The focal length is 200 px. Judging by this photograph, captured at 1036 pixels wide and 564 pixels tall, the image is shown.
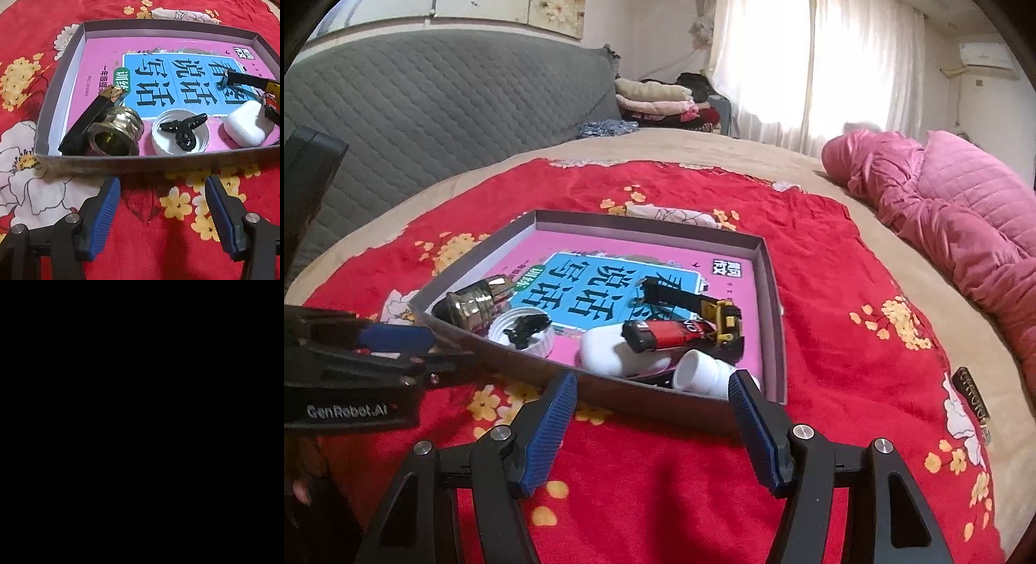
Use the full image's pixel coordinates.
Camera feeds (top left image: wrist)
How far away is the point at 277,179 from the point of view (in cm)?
16.1

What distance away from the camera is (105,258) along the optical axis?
4.99 inches

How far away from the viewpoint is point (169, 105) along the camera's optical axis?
199mm

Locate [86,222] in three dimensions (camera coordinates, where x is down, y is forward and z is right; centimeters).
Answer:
(3.7, 8.0, -2.4)

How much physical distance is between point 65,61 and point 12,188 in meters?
0.152

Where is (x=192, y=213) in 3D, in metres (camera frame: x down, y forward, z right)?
(0.062, 0.152, 0.043)

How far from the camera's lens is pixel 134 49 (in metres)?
0.254

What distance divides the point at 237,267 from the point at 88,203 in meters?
0.127

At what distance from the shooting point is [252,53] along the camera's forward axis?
268 mm

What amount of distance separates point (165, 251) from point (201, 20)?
374 millimetres

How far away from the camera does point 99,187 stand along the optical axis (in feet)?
0.524

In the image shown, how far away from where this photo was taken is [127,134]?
136 mm

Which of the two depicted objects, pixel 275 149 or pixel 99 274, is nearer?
pixel 99 274

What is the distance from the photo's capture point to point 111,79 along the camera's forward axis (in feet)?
0.722

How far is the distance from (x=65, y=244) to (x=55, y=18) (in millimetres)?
406

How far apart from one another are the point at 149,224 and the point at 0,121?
19.6 centimetres

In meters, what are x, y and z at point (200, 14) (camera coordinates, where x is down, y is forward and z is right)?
(-0.244, 0.310, 0.111)

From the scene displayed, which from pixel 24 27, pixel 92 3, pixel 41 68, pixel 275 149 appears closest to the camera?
pixel 275 149

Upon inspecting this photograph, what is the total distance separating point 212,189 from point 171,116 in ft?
0.299

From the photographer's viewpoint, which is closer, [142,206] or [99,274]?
[99,274]

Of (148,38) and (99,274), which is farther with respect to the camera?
(148,38)

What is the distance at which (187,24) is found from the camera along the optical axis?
0.262 m

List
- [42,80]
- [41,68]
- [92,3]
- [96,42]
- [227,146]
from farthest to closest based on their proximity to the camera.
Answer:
[92,3], [96,42], [41,68], [42,80], [227,146]
